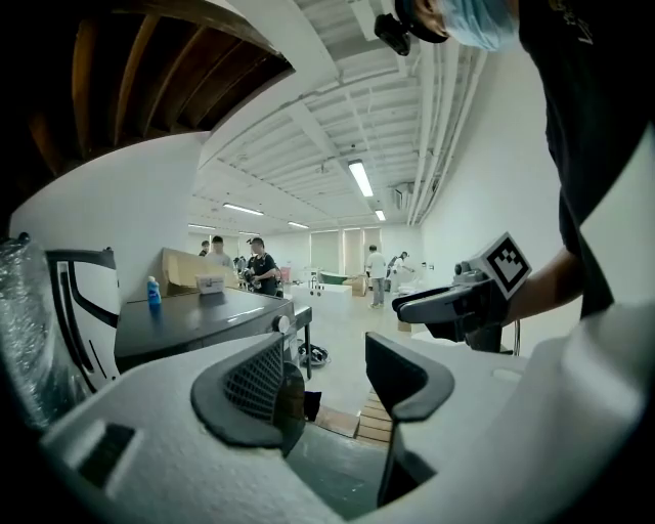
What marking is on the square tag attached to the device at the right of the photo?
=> It has a black-and-white blocky pattern, like a fiducial marker.
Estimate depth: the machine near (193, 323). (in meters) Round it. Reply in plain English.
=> 0.3 m from the camera.
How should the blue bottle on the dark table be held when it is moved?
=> Upright, gripped around its body
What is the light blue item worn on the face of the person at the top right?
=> It is a face mask.
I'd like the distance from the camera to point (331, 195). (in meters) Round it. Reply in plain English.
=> 3.7 m from the camera.
